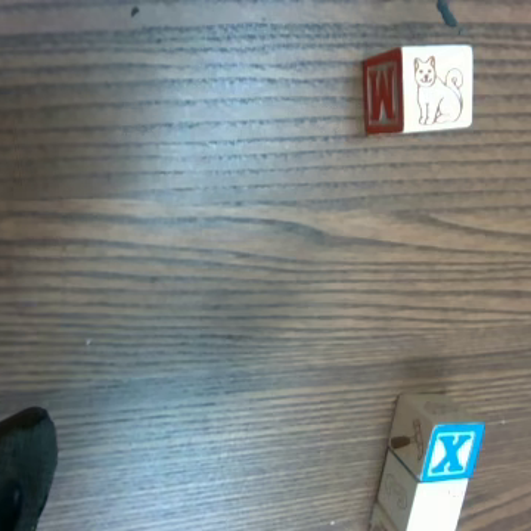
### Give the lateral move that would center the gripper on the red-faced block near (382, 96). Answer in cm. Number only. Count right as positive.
3.3

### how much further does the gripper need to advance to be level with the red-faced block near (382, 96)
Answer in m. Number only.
0.124

